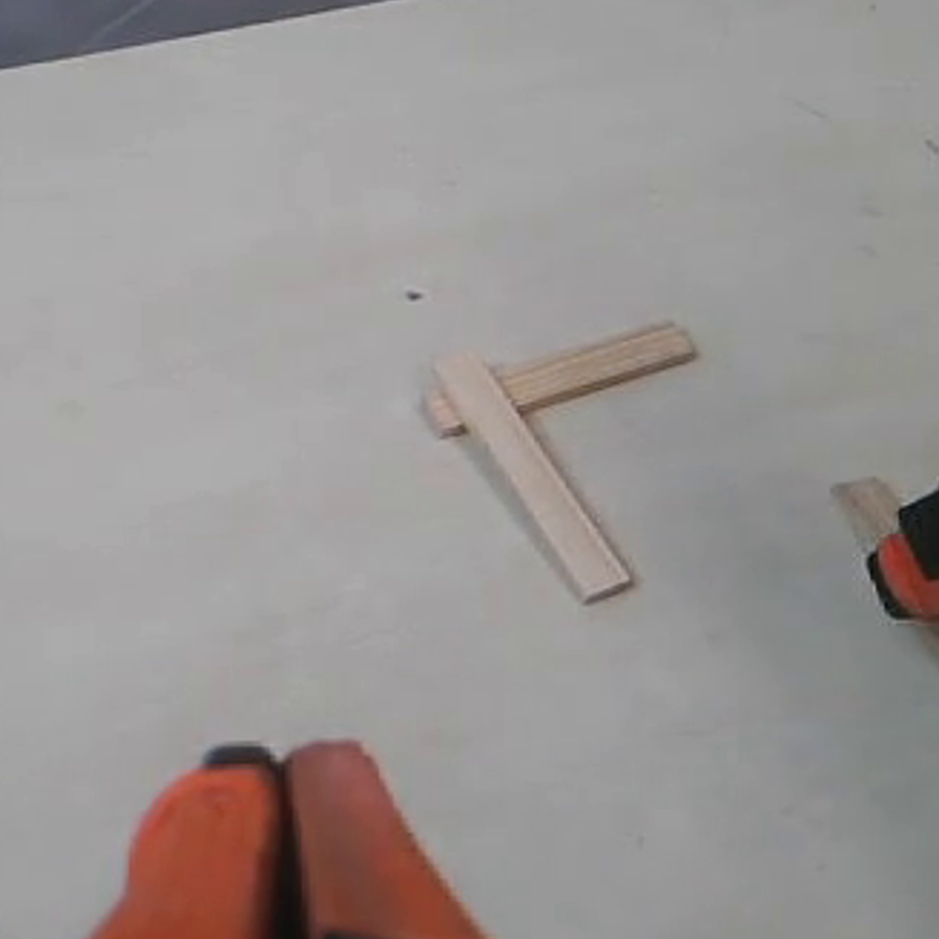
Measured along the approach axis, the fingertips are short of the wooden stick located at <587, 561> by 0.348 m.
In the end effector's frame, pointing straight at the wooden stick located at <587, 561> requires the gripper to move down.
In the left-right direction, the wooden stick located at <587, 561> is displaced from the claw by 0.107 m right.
